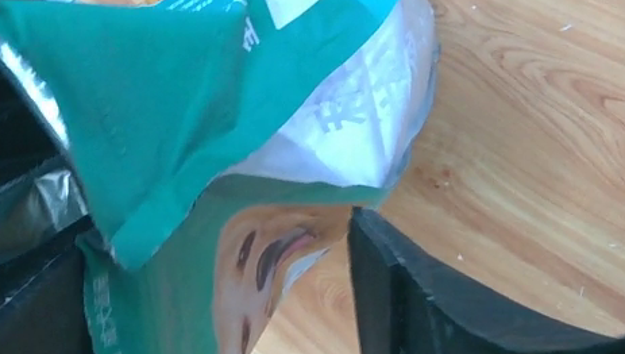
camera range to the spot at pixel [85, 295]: 114 millimetres
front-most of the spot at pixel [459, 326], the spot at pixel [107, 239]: the spot at pixel [459, 326]
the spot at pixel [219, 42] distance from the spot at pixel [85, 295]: 61 millimetres
